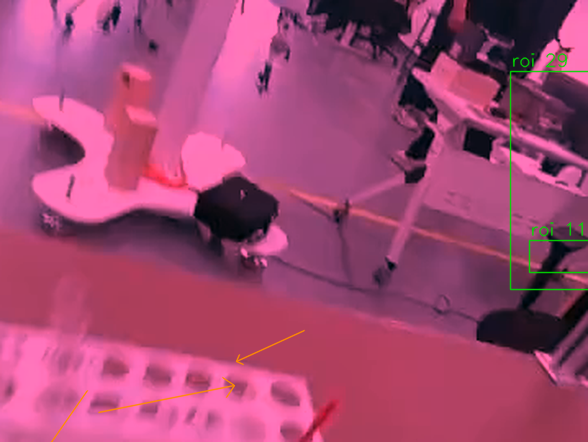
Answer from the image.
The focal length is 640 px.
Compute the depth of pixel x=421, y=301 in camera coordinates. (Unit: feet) 8.3 ft
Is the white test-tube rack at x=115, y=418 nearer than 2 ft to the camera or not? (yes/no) yes
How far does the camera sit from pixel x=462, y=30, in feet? 8.2 ft
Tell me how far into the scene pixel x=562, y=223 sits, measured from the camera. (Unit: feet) 9.1 ft
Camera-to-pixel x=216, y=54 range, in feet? 6.9 ft
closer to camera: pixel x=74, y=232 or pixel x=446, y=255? pixel x=74, y=232
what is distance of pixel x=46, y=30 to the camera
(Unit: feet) 11.2 ft
